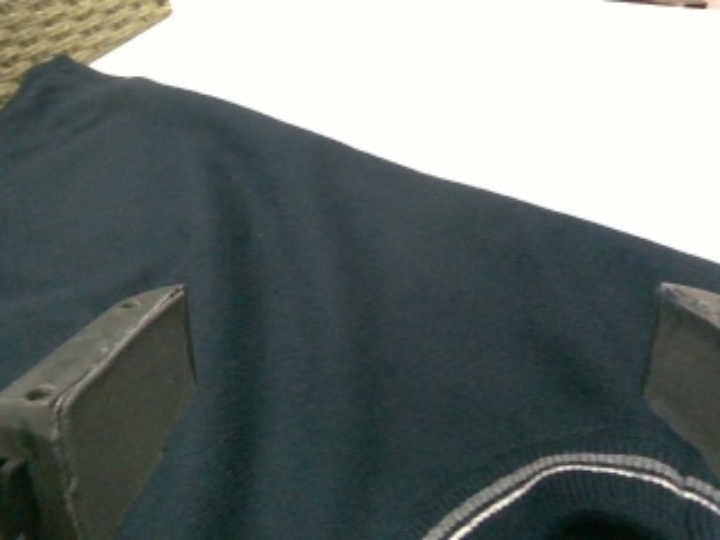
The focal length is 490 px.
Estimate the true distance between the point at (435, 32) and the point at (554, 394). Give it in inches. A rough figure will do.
12

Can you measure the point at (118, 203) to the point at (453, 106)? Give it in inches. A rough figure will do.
9

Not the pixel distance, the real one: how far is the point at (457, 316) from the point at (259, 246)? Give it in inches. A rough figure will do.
4

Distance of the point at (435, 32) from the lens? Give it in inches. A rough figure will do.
15

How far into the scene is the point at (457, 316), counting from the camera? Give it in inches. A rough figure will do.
8

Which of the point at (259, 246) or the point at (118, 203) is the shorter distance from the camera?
point at (259, 246)

